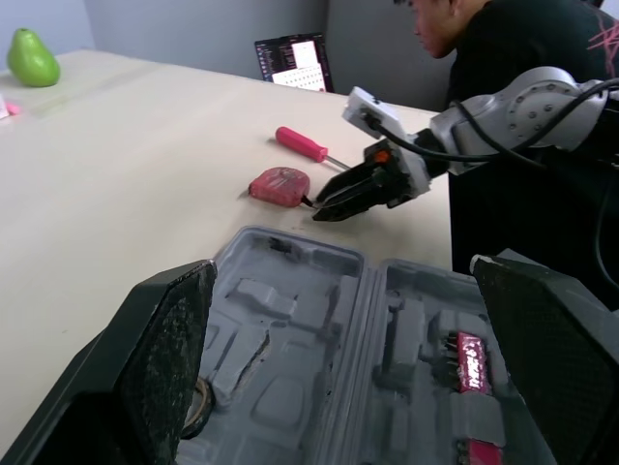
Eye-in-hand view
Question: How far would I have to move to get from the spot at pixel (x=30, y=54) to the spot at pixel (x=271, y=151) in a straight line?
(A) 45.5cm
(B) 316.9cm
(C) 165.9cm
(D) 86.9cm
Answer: (A) 45.5cm

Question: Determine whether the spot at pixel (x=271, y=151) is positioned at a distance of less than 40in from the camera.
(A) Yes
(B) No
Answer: (A) Yes

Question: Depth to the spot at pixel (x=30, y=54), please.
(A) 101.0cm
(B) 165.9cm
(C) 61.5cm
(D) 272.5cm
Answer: (C) 61.5cm

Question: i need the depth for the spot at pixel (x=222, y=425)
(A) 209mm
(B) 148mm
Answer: (A) 209mm

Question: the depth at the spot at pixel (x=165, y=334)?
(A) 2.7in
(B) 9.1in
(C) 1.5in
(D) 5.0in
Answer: (A) 2.7in

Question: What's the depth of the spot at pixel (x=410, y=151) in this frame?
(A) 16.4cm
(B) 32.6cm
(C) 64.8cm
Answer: (B) 32.6cm

